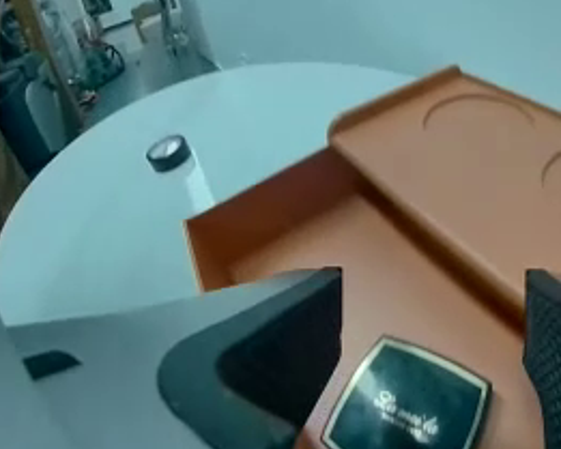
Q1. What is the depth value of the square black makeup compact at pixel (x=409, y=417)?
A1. 14.9 cm

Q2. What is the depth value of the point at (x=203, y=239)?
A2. 24.7 cm

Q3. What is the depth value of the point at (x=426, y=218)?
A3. 16.1 cm

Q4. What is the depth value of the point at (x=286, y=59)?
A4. 93.7 cm

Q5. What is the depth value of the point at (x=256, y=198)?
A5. 24.1 cm

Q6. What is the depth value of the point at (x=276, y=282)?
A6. 9.6 cm

